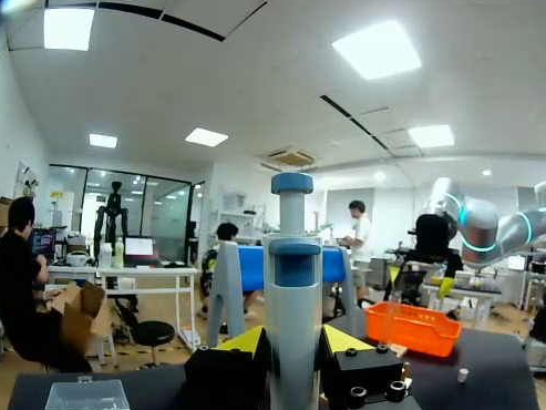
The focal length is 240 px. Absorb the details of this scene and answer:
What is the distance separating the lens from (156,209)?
5336 mm

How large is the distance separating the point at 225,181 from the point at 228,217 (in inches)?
31.91

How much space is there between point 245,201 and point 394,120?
11.821 feet

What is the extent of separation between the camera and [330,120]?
294.9cm

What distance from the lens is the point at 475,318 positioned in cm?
169.3

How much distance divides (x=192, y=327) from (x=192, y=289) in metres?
0.374

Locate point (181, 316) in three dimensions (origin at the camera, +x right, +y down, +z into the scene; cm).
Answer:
(-115.5, 131.2, 248.7)

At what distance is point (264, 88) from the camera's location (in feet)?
7.889

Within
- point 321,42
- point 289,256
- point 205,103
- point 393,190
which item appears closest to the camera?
point 289,256

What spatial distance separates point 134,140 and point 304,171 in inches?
141.04

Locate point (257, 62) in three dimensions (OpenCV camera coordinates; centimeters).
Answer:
(-17.4, -139.3, 198.4)

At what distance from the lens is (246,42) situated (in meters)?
1.709

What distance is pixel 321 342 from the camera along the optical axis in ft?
0.263

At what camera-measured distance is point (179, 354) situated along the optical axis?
61.68 inches

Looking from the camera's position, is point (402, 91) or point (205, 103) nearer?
point (402, 91)

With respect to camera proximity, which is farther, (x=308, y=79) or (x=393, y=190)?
(x=393, y=190)

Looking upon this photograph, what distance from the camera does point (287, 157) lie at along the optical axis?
178.24 inches

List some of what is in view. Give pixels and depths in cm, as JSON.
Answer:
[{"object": "pipette", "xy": [295, 329], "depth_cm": 7.5}]
